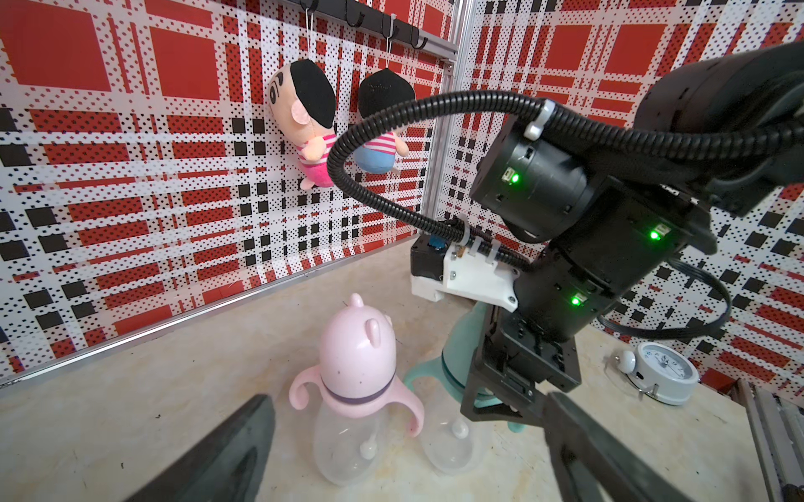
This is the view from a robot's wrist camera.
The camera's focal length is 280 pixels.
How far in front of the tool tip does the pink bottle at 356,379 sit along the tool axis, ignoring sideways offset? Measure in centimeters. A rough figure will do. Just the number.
9
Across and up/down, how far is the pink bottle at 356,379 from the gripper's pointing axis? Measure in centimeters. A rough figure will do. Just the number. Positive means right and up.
[-4, -10]
